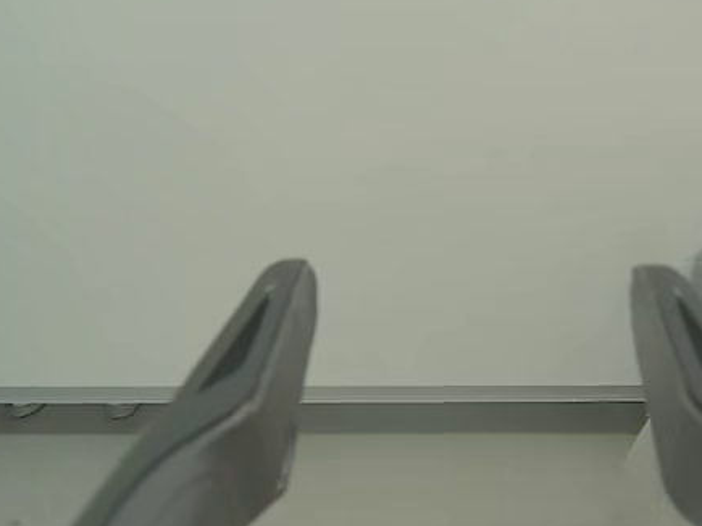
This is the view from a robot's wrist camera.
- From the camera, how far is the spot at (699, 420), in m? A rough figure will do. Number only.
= 0.08
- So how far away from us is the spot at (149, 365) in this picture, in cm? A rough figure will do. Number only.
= 77
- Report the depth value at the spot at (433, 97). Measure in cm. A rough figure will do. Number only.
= 60
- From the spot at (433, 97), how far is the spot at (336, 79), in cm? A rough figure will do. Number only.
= 7
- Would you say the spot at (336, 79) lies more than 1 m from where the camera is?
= No
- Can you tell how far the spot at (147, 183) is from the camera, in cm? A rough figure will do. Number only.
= 67
